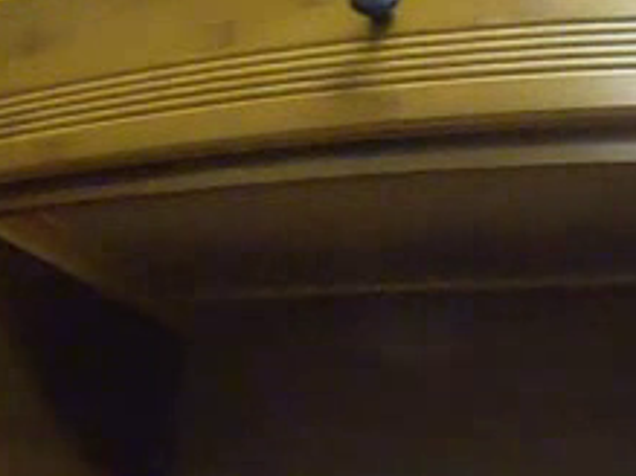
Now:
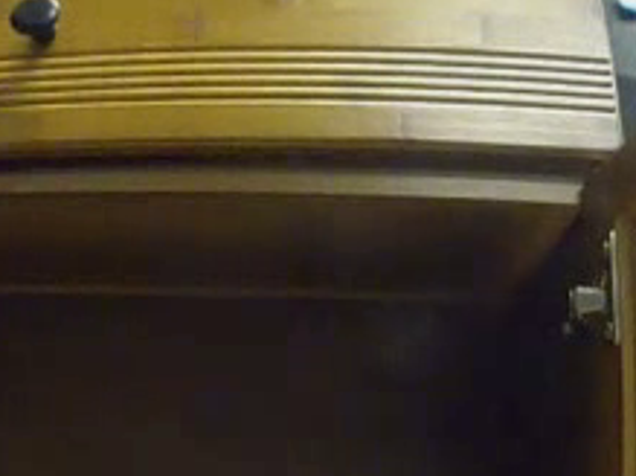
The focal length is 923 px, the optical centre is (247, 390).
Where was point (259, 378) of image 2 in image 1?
[582, 371]
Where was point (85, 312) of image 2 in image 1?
[399, 311]
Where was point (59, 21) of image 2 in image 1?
[398, 1]
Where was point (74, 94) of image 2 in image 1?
[421, 73]
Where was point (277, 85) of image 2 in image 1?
[623, 55]
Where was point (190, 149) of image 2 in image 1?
[555, 121]
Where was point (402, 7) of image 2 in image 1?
out of view
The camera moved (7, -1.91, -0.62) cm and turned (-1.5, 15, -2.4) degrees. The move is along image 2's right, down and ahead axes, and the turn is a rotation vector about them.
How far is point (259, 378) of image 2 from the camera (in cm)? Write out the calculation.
In image 1: (582, 371)
Lens distortion: too large to triangulate
Depth by eye ≈ 80.3 cm
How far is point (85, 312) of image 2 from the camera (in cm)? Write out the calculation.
In image 1: (399, 311)
Lens distortion: too large to triangulate
Depth by eye ≈ 82.2 cm
